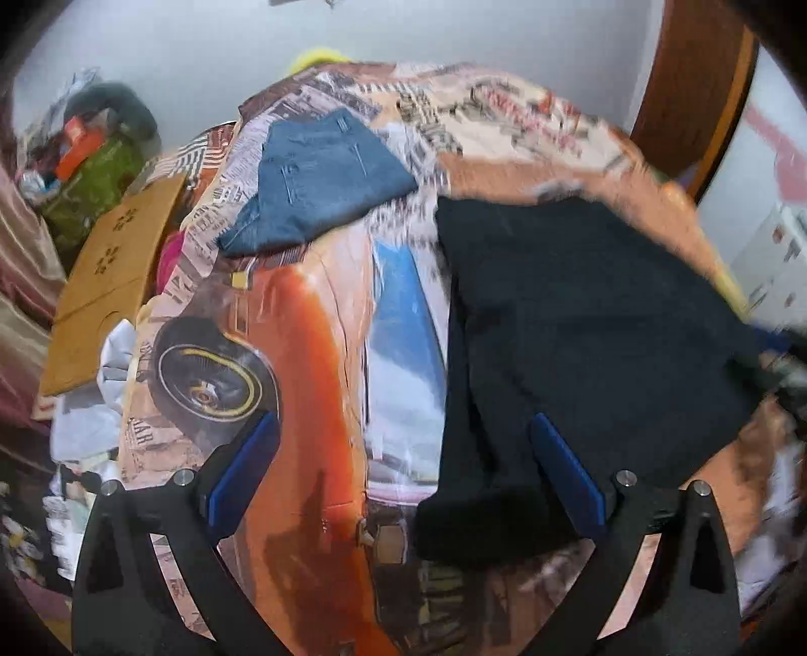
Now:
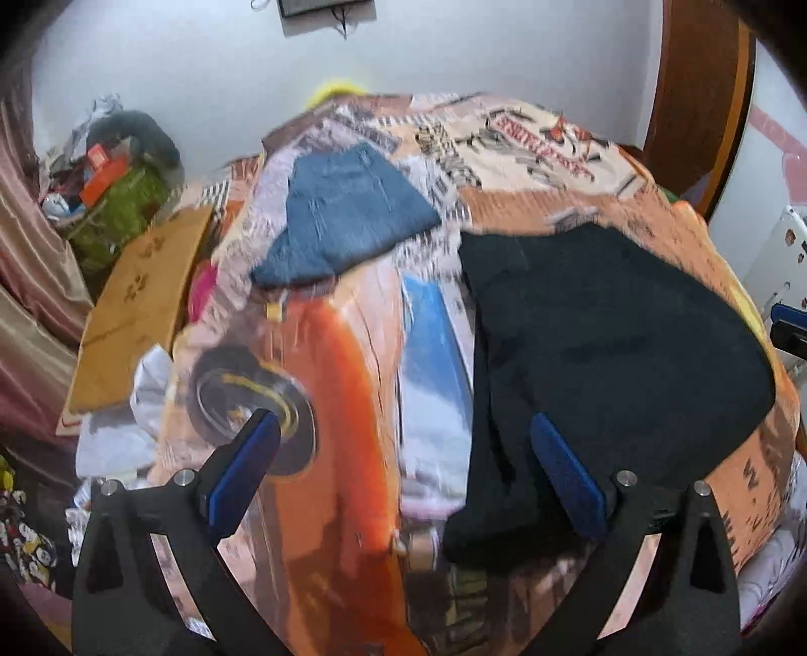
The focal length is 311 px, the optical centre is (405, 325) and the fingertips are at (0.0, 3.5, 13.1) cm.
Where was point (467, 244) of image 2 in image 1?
[444, 209]
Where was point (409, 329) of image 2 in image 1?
[379, 298]
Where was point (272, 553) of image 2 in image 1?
[237, 540]
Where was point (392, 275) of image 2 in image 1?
[364, 241]
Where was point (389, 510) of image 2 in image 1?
[355, 495]
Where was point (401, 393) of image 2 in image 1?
[368, 367]
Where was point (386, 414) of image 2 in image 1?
[352, 390]
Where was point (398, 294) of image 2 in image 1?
[369, 261]
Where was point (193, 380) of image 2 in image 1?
[156, 354]
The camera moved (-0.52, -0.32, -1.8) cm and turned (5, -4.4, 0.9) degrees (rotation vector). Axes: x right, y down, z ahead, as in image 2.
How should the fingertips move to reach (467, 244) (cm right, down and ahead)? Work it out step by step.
Same point in image 1: (444, 209)
Lens distortion: small
Corrected for the turn = (444, 209) rotated by (-5, 4.4, -0.9) degrees = (465, 237)
Shift in y = 237 - 244 = -7 px, too small to triangulate
Depth by eye ≈ 23.7 cm
Right of the camera ≈ 4.9 cm
Down from the camera ≈ -6.4 cm
Offset = (right, down, depth) - fingertips = (4.9, -6.4, 23.7) - (0.0, 3.5, 13.1) = (4.9, -9.9, 10.6) cm
Is that point where the fingertips would close? no
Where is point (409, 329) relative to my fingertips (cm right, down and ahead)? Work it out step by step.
Same point in image 1: (379, 298)
Lens distortion: small
Corrected for the turn = (379, 298) rotated by (-5, 4.4, -0.9) degrees = (403, 325)
Shift in x = 403 - 409 = -6 px, too small to triangulate
Depth by eye ≈ 25.6 cm
Right of the camera = (x - centre x) · depth / focal length = (409 - 405) · 25.6 / 311 = 0.3 cm
Down from the camera = (y - centre y) · depth / focal length = (329 - 325) · 25.6 / 311 = 0.3 cm
Offset = (right, down, depth) - fingertips = (0.3, 0.3, 25.6) - (0.0, 3.5, 13.1) = (0.3, -3.2, 12.5) cm
Is that point where the fingertips would close? no
